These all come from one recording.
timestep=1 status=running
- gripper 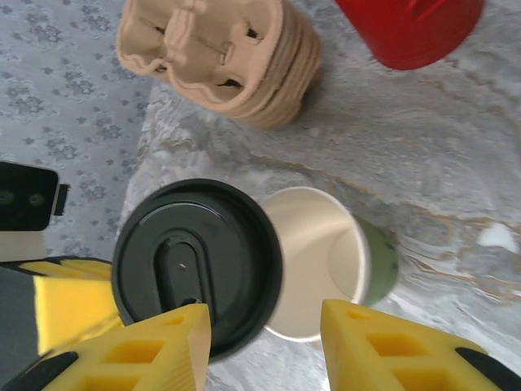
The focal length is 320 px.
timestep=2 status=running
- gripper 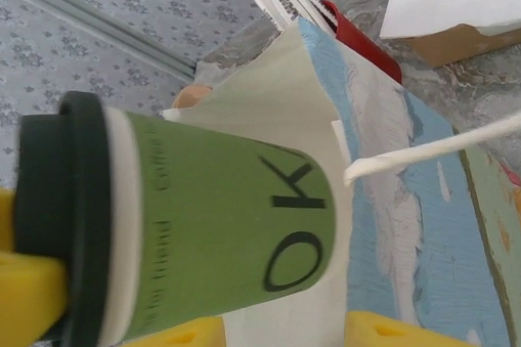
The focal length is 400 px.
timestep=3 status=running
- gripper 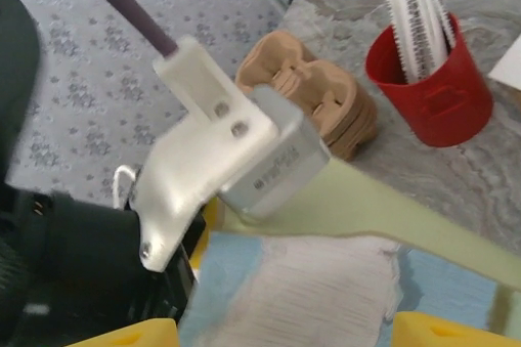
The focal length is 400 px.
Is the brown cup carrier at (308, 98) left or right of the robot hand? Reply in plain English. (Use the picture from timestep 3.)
Easy: right.
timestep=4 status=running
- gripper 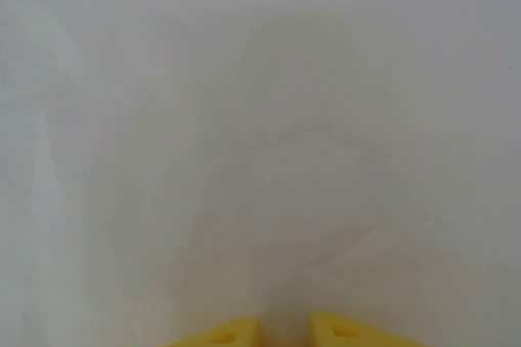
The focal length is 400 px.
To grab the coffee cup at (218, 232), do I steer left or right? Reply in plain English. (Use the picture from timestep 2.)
My answer: left.
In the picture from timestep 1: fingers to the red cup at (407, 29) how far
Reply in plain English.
It measures 226 mm.
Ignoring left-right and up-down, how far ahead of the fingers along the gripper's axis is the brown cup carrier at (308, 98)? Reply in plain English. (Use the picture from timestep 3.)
That'd be 437 mm.
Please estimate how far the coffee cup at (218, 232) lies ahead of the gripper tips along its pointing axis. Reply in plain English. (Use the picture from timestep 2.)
Close to 30 mm.
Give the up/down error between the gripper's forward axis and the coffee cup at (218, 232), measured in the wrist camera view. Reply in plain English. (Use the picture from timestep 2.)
You need 8 mm up.
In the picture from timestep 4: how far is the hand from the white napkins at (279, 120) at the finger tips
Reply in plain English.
Around 50 mm, I'd say.
